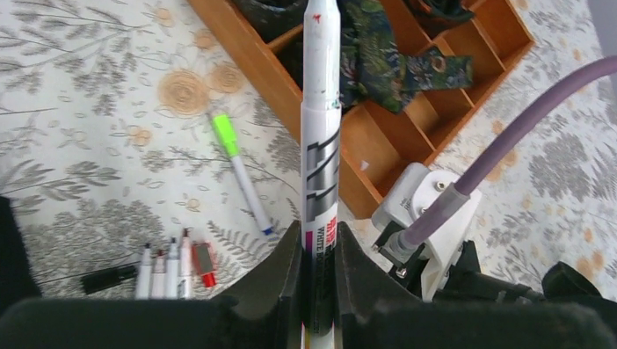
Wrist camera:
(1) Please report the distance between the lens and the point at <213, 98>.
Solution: about 331 mm
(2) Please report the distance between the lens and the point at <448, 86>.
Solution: about 380 mm
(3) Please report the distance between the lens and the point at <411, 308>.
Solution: about 33 mm
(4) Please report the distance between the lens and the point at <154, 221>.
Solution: about 292 mm
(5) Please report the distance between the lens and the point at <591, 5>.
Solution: about 693 mm
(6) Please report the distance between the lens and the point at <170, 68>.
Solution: about 320 mm
